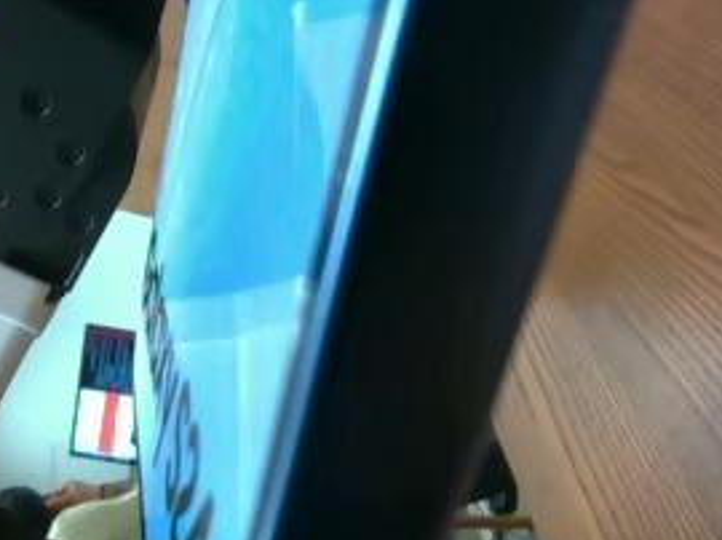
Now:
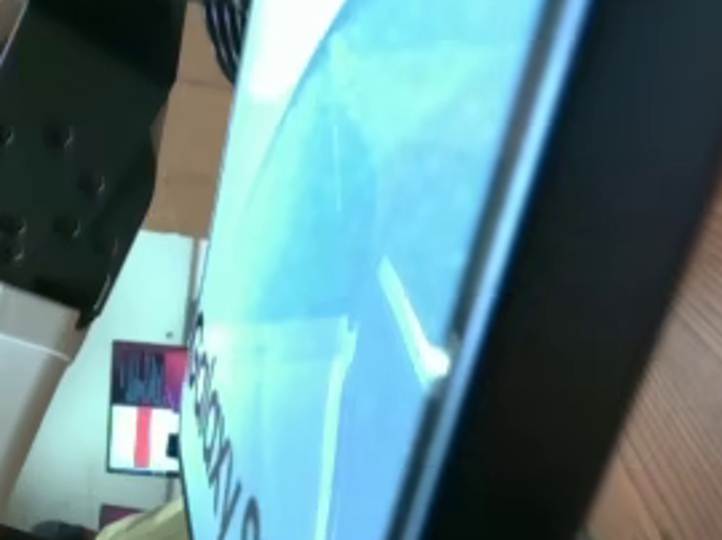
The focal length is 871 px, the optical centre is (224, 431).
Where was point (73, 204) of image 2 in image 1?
[54, 163]
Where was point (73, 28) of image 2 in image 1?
moved
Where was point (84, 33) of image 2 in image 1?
moved
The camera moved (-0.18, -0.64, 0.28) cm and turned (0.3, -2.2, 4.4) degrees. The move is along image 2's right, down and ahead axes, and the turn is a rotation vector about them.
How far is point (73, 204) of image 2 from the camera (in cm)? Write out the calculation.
Same point in image 1: (54, 163)
Lens distortion: small
Corrected for the turn = (54, 163) rotated by (-0.3, 2.2, -4.4) degrees = (69, 182)
Parallax in y = 182 - 204 = -22 px
Pixels from centre = 182 - 431 = -249 px
Depth = (focal length * move down - pixels from centre * move ahead) / parallax = (871 * (-0.64) - (-249) * 0.28) / (-22) = (-557.44 - (-69.72)) / (-22) = -487.72 / (-22) = 22.2 cm
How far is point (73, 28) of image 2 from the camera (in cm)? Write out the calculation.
Same point in image 1: it moved, so can't triangulate
Estimated depth ~ 20.8 cm
